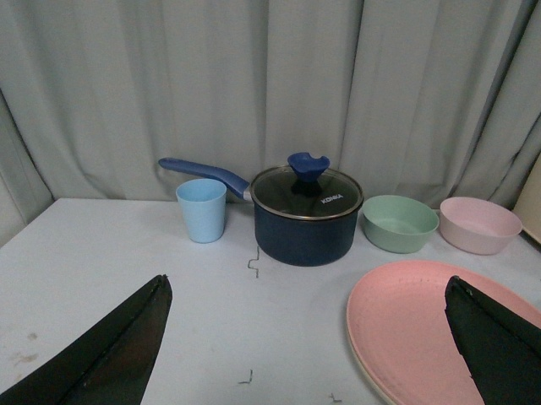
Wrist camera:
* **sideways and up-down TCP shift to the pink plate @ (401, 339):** 13.9 cm right; 24.9 cm down
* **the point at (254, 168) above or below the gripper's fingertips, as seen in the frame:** above
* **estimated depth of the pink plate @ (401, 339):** 37.8 cm
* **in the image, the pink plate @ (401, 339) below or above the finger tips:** below
